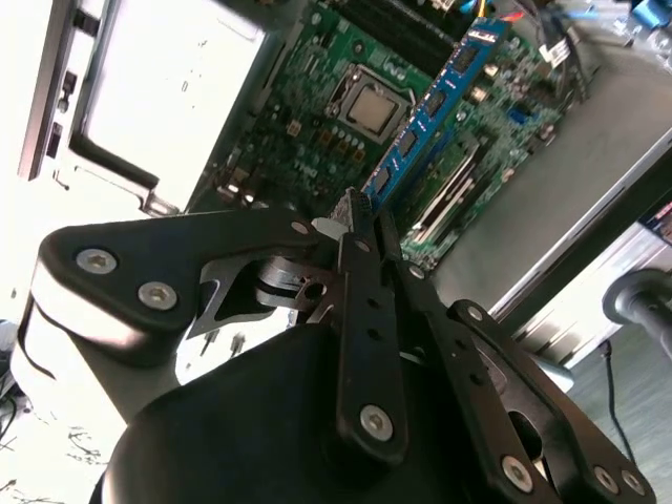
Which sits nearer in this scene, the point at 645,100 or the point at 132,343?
the point at 132,343

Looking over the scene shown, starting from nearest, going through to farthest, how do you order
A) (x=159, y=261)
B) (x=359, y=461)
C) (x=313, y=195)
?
(x=359, y=461)
(x=159, y=261)
(x=313, y=195)

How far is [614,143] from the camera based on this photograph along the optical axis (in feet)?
1.028

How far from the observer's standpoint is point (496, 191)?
423 mm

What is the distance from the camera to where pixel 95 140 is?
264mm

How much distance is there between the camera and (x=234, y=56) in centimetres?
23.8

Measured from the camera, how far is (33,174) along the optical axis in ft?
0.869

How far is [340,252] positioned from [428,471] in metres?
0.062

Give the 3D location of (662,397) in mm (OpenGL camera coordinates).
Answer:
(1355, -615, -1703)

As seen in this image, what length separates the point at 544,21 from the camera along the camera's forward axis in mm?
292

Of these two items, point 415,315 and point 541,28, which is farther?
point 541,28

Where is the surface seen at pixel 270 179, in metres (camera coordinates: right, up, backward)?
(-0.066, 0.071, -0.426)

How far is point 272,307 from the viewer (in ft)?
0.375

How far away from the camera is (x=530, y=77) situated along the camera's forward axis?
14.46 inches

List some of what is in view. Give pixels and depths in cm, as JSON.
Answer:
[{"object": "ram", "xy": [436, 100], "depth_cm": 16.2}, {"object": "green motherboard", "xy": [316, 117], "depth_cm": 39.2}]

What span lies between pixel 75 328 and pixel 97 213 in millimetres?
237

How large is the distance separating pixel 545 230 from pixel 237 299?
0.982 feet

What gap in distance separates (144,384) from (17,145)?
0.259m
